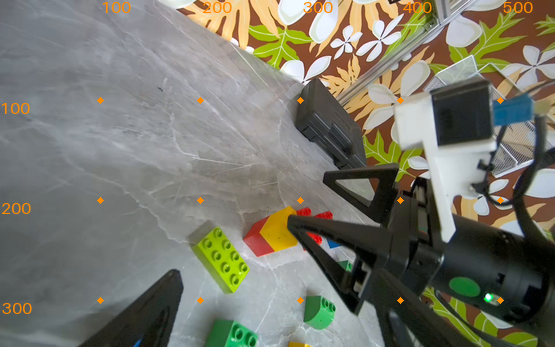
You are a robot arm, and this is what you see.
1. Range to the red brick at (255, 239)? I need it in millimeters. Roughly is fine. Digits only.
254
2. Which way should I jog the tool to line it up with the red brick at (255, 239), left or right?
left
